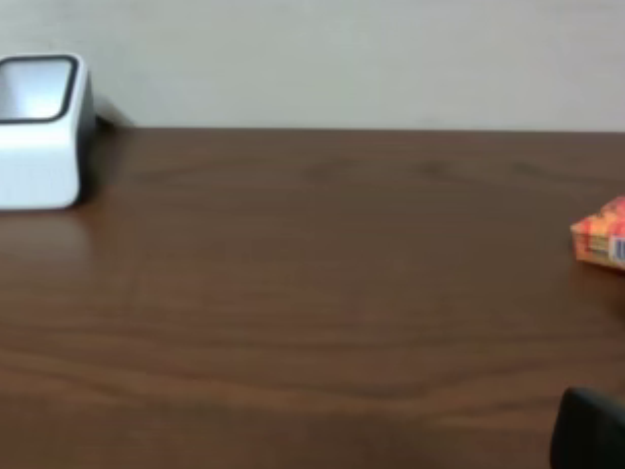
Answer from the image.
the point at <510, 74> camera distance:
58.2 cm.
distance the point at <601, 346> to the point at <143, 350>:
24.4 cm.
estimated depth of the point at <151, 413>:
31.5 cm.
depth of the point at <601, 346>:
37.6 cm.
the point at <143, 350> distance from viewpoint:
35.1 cm.
distance camera to the point at <224, 370>:
34.3 cm.
